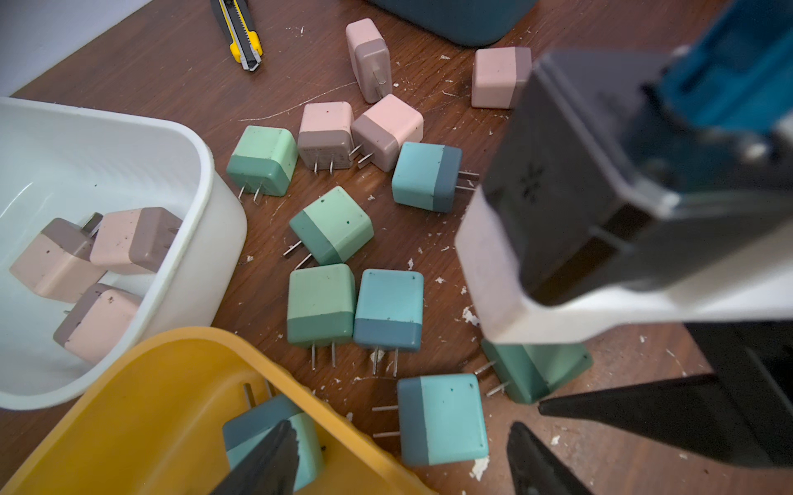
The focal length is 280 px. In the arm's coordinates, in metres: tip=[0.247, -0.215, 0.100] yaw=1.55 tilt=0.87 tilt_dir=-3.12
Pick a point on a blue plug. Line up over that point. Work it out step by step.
Blue plug: at (447, 418)
Where the gripper would land: (403, 416)
Offset right in the image ≈ 0.022 m
Offset up in the image ≈ -0.002 m
Image right, in the arm's axes = (cos(yaw), sin(yaw)) = (cos(1.55), sin(1.55)) = (0.021, 1.000)
Image up, in the arm's axes = (-sin(yaw), cos(yaw)) = (-1.000, 0.021)
Move = offset right * image right + offset up * image up = 0.022 * (0.021, 1.000) + (-0.002) * (-1.000, 0.021) = (0.002, 0.022) m
New position = tip + move = (0.247, -0.215) + (0.002, 0.022) = (0.249, -0.193) m
Length of the move = sqrt(0.002^2 + 0.022^2) = 0.022 m
Lined up already (within 0.02 m)? 0.022 >= 0.02, so no
